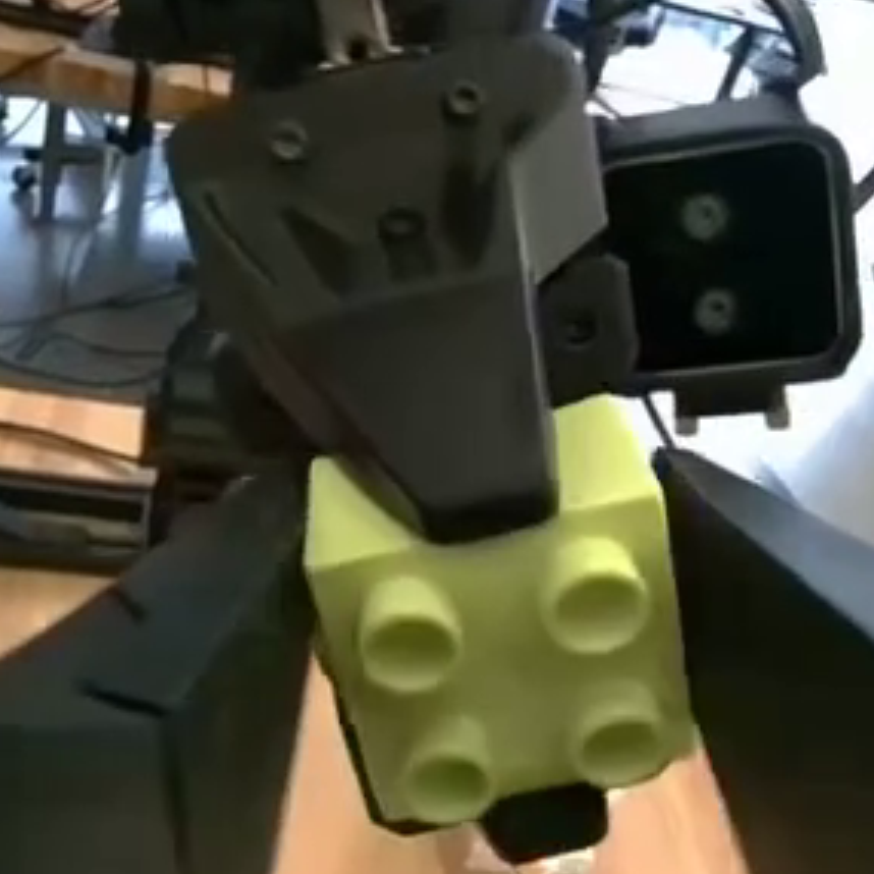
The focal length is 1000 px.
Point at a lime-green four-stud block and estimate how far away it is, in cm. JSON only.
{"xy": [499, 637], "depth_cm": 8.8}
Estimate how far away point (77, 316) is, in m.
2.32
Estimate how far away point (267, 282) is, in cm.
11.3
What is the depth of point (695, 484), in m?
0.09
